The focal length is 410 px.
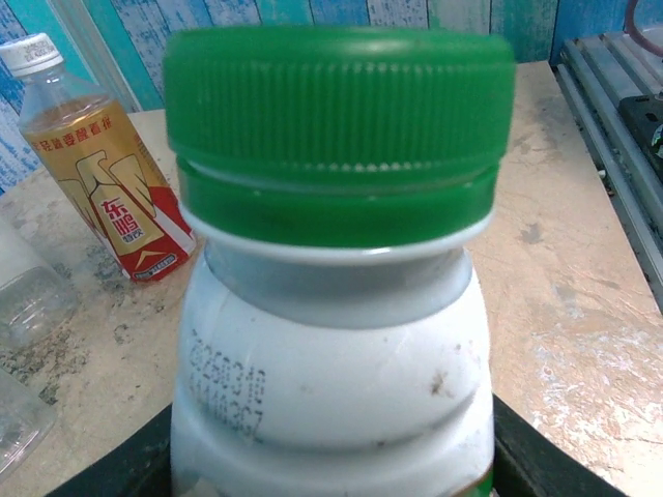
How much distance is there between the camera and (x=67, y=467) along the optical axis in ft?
0.759

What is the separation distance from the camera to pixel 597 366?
0.691 ft

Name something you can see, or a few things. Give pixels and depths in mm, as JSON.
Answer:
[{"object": "pale ribbed cap", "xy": [30, 52], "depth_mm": 242}, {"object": "white plastic bottle", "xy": [333, 405], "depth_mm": 42}]

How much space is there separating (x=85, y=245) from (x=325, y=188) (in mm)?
446

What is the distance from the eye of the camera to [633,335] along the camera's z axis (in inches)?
8.59

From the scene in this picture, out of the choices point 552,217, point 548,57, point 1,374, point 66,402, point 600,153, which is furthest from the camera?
point 548,57

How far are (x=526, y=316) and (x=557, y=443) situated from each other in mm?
75

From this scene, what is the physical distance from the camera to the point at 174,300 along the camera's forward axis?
1.040 feet

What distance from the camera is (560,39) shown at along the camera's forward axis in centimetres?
54.1

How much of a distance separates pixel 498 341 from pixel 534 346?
0.019 meters

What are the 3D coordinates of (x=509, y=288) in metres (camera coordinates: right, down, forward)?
(0.113, 0.025, 0.260)

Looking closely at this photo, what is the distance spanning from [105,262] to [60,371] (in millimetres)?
118

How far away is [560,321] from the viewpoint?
9.22 inches

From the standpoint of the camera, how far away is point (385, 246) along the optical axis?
0.038m

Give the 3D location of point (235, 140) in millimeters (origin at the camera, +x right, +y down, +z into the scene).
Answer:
(-9, -10, 36)

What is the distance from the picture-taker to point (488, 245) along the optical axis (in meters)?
0.290

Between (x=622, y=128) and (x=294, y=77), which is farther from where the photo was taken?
(x=622, y=128)
